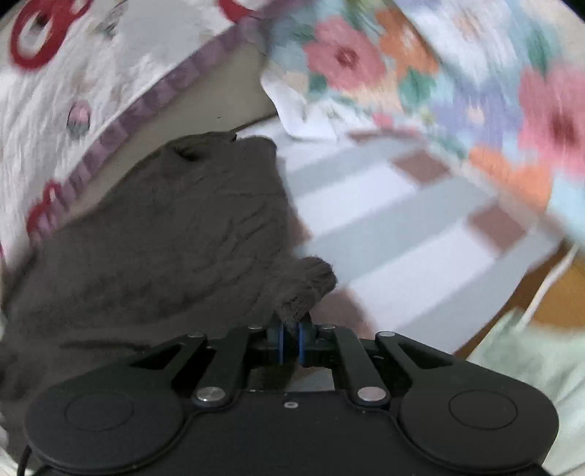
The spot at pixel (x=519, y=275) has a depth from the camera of 17.7 cm.
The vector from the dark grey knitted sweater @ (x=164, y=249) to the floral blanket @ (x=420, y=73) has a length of 46.8 cm.
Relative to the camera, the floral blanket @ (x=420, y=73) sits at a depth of 34.6 cm.
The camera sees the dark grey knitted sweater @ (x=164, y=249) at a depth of 27.8 cm.
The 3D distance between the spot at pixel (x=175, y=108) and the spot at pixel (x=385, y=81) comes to 41.0 cm.
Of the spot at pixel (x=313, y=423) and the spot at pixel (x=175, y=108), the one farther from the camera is the spot at pixel (x=175, y=108).
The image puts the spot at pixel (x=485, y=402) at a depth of 4.7 cm.
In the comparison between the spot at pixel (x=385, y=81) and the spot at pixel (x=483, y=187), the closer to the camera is the spot at pixel (x=483, y=187).
